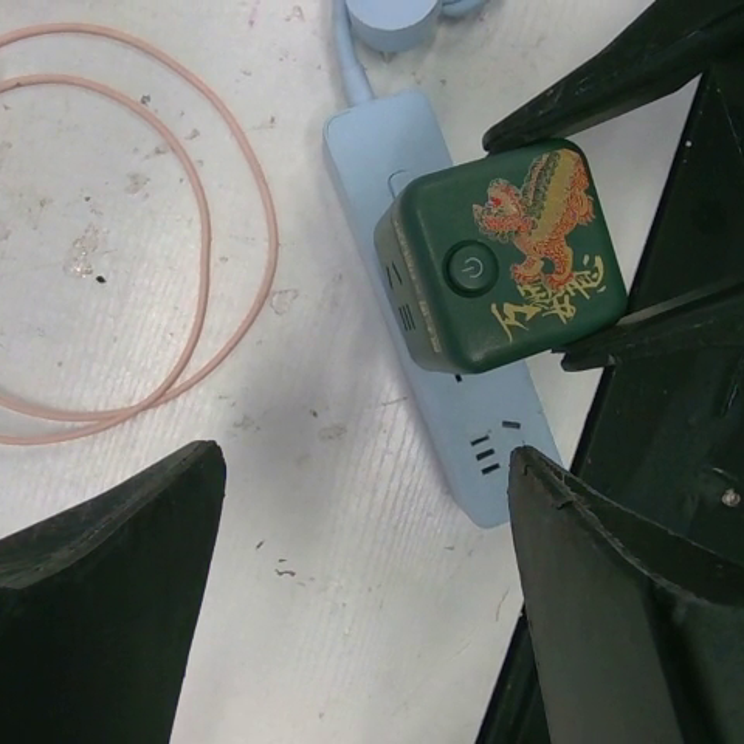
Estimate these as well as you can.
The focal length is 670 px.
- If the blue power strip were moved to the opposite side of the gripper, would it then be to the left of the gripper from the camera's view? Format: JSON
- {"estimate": "yes"}
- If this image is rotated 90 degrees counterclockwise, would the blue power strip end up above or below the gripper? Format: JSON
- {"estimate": "above"}
